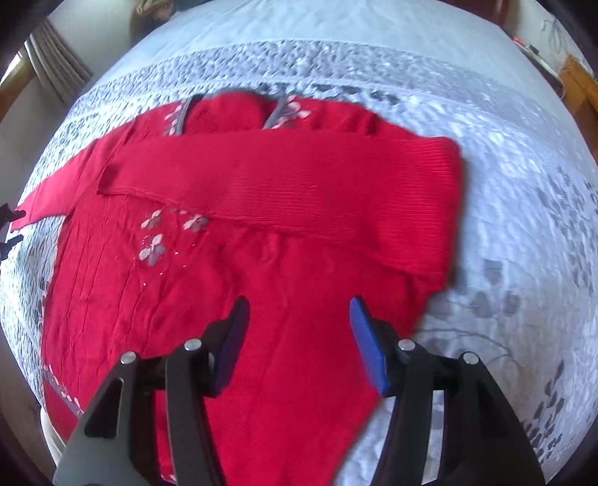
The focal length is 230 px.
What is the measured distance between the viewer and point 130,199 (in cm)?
20.8

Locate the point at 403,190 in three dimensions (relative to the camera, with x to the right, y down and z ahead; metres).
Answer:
(0.085, -0.045, 0.172)

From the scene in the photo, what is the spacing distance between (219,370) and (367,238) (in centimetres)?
13.4

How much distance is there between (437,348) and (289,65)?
0.393m

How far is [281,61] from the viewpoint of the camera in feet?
0.912

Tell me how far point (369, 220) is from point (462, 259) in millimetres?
88

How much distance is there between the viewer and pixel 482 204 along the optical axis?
16.6 cm

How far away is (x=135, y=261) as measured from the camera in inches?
7.00

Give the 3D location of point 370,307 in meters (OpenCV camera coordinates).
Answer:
(0.048, 0.043, 0.150)

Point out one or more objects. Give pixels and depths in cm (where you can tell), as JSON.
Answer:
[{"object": "red sweater", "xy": [262, 269], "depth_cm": 16.9}, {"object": "quilted bedspread", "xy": [505, 187]}]

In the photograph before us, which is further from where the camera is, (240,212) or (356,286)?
(240,212)

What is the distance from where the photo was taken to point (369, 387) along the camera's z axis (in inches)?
5.11

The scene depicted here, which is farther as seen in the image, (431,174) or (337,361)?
(431,174)

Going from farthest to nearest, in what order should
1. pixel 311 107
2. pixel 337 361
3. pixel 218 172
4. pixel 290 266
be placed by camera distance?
pixel 311 107 > pixel 218 172 > pixel 290 266 > pixel 337 361

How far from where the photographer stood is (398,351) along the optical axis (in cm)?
7.2

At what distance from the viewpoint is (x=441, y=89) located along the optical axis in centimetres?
22.6

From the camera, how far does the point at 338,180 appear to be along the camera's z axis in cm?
18.9

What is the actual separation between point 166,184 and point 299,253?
15.4cm
